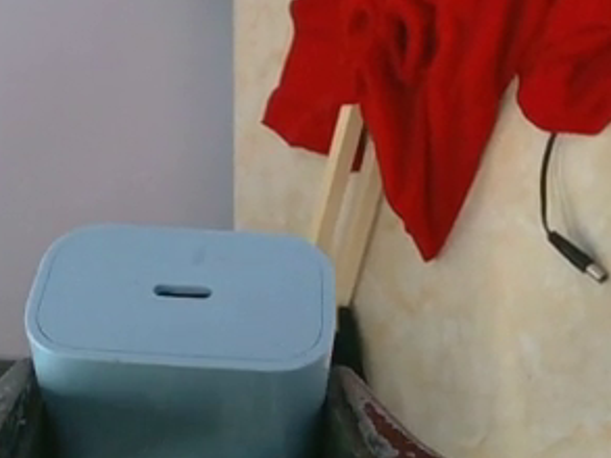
1. Of the two, pixel (501, 125) and pixel (113, 344), which one is farther back?
pixel (501, 125)
2. Pixel (53, 38) vs pixel (476, 242): is the first one farther from the camera? Reply YES or NO.
YES
3. Check whether the distance from the camera to pixel (40, 396) exceeds 6 centimetres. Reply YES or NO.
YES
4. How far apart are pixel (476, 242) and pixel (113, 344) in real space, point to point, in cm? Spell it out.
forty-four centimetres
5. depth of pixel (236, 67)
Report lengths in cm. Spell it out.
eighty-four centimetres
